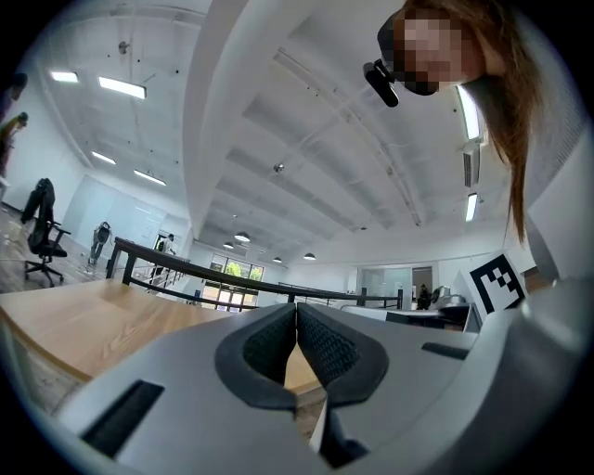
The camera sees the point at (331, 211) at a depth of 504.0 centimeters.
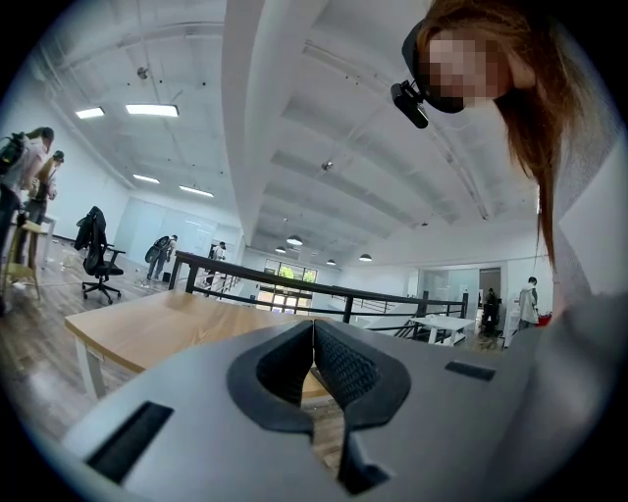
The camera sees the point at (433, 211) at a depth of 376.1 centimeters.
